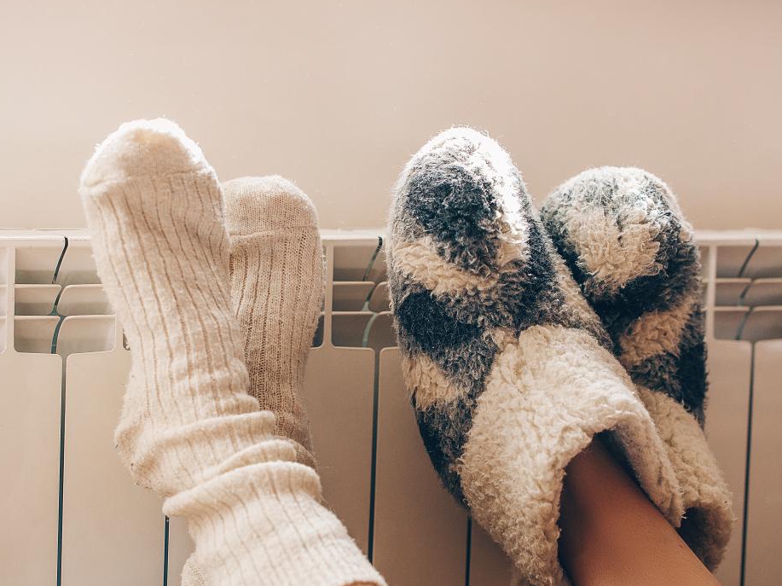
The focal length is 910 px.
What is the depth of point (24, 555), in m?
0.63
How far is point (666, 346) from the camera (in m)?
0.62
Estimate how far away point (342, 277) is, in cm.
65.6
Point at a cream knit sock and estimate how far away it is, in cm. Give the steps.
Position in the image: (275, 290)
Edges: (265, 177), (309, 461)
Size in pixels = √((309 - 265)² + (461 - 177)²) = 287 px
Real size ≈ 20.0 cm
Depth = focal length · real size / size in pixels = 910 · 20.0 / 287 = 63.4 cm
